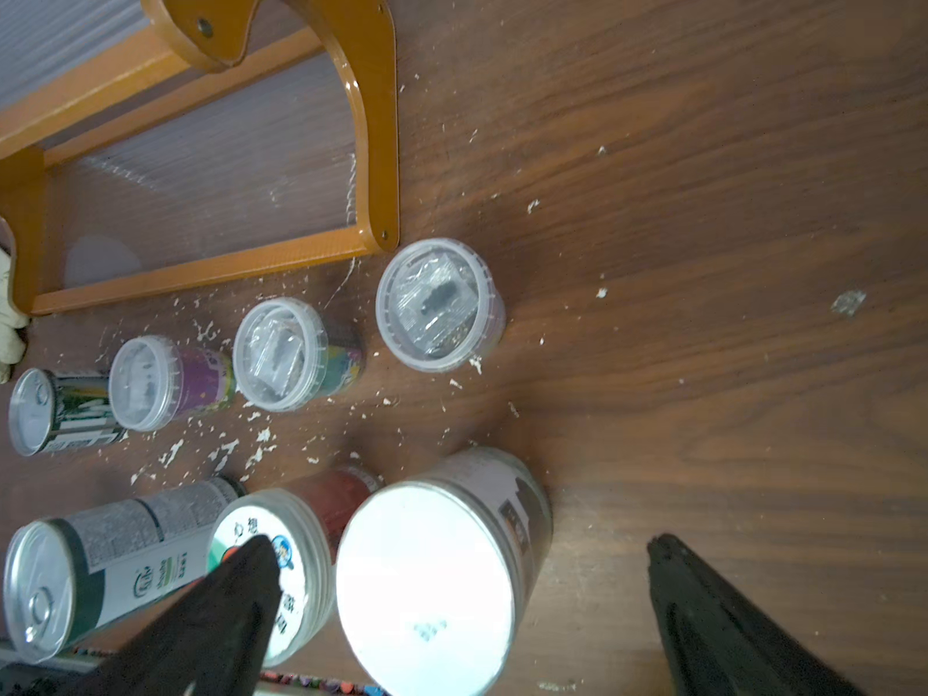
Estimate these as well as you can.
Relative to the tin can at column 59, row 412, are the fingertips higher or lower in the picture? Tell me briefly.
In the picture, the fingertips appear lower than the tin can at column 59, row 412.
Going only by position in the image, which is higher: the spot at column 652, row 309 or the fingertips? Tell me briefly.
In the image, the spot at column 652, row 309 appears higher than the fingertips.
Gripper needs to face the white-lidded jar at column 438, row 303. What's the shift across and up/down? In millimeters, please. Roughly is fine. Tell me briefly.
Roughly 13 mm left and 8 mm up.
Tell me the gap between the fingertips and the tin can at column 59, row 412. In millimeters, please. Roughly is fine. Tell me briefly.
Roughly 449 mm.
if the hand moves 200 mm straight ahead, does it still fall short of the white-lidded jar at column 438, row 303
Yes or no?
no
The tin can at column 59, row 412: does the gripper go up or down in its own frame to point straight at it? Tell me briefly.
You'd move down.
